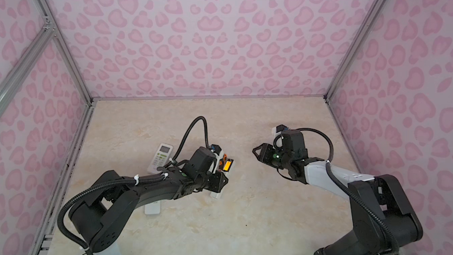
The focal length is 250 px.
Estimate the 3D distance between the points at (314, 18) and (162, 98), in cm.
73.4
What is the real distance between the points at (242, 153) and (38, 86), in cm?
80.6
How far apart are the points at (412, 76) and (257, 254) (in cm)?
75.5
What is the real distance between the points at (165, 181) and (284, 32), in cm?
77.3
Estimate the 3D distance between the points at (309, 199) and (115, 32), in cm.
96.9
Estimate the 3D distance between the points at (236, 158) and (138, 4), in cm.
69.5
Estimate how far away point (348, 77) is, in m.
1.129
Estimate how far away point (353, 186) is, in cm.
48.9
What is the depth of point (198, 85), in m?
1.207
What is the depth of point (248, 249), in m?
0.809
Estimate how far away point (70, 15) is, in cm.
93.5
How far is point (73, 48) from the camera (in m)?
1.042
